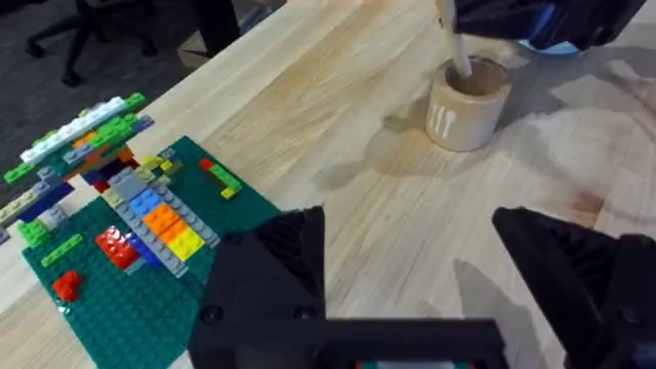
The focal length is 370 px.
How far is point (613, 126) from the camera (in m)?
0.332
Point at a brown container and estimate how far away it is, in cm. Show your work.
Pixel: (467, 100)
Endpoints: (458, 151), (477, 57)
Size in the image = sqrt((477 - 458)^2 + (151 - 57)^2) = 96 px
Actual size ≈ 7.9 cm
Depth = focal length * actual size / size in the image = 370 * 7.9 / 96 = 30.4 cm
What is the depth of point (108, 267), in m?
0.282
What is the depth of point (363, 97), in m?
0.375
